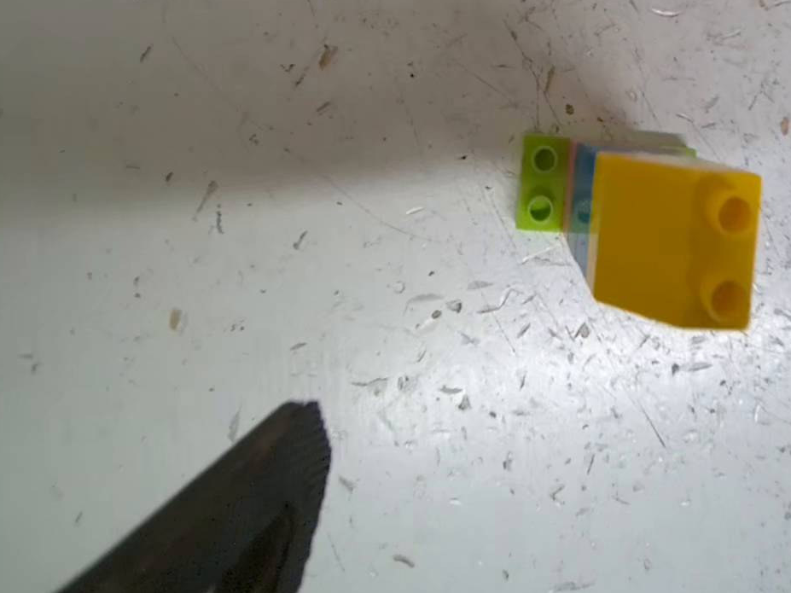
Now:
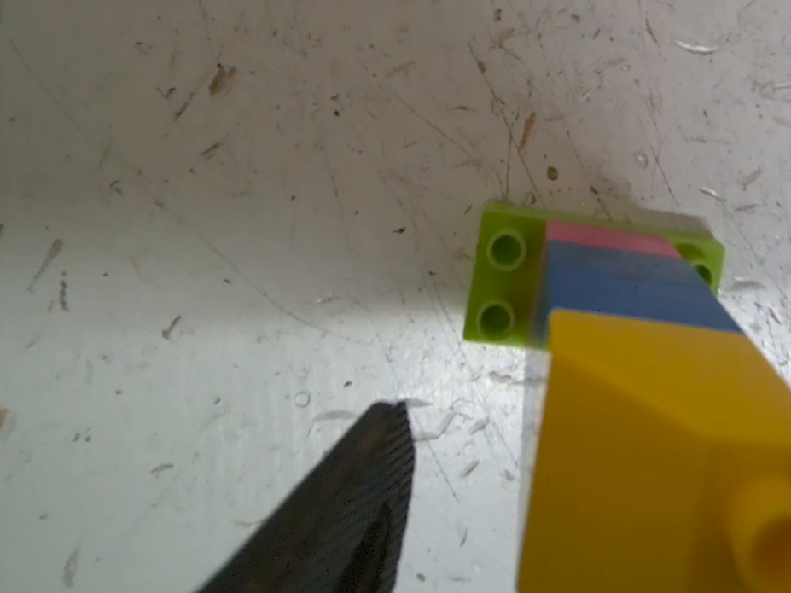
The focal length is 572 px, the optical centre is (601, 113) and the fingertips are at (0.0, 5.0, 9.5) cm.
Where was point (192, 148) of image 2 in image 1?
[309, 107]
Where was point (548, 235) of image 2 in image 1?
[574, 142]
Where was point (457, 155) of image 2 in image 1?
[501, 100]
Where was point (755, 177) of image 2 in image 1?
[714, 103]
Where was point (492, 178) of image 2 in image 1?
[527, 115]
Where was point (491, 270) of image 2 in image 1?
[535, 174]
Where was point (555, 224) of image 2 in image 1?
[577, 139]
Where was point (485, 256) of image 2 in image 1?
[530, 166]
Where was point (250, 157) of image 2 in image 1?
[351, 111]
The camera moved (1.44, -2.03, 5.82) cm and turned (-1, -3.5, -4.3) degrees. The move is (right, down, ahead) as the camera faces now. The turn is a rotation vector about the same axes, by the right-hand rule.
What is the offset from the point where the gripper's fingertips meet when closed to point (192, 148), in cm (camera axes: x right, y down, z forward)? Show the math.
Same point in image 1: (309, 107)
Lens distortion: small
With the camera's turn undone = (309, 107) rotated by (1, 3.5, 4.3) degrees = (353, 77)
Disparity in x = 353 - 192 = 161 px
Pixels from centre = 353 - 601 = -248 px
Depth = (focal length * move right - pixels from centre * move ahead) / disparity = (572 * 1.44 - (-248) * 5.82) / 161 = (823.68 - (-1443.36)) / 161 = 2267.04 / 161 = 14.1 cm
Right of the camera = (x - centre x) * depth / focal length = (192 - 601) * 14.1 / 572 = -10.1 cm
Down from the camera = (y - centre y) * depth / focal length = (148 - 113) * 14.1 / 572 = 0.9 cm
Offset = (right, down, depth) - fingertips = (-10.1, 0.9, 14.1) - (0.0, 5.0, 9.5) = (-10.1, -4.1, 4.6) cm
Between the fingers? no
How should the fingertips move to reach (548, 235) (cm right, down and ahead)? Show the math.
Same point in image 1: (574, 142)
Lens distortion: small
With the camera's turn undone = (574, 142) rotated by (1, 3.5, 4.3) degrees = (607, 131)
Disparity in y = 131 - 235 = -104 px
Pixels from centre = 131 - 113 = 18 px
Depth = (focal length * move down - pixels from centre * move ahead) / disparity = (572 * (-2.03) - 18 * 5.82) / (-104) = (-1161.16 - 104.76) / (-104) = -1265.92 / (-104) = 12.2 cm
Right of the camera ≈ -1.1 cm
Down from the camera ≈ 2.4 cm
Offset = (right, down, depth) - fingertips = (-1.1, 2.4, 12.2) - (0.0, 5.0, 9.5) = (-1.1, -2.6, 2.7) cm
Between the fingers? no
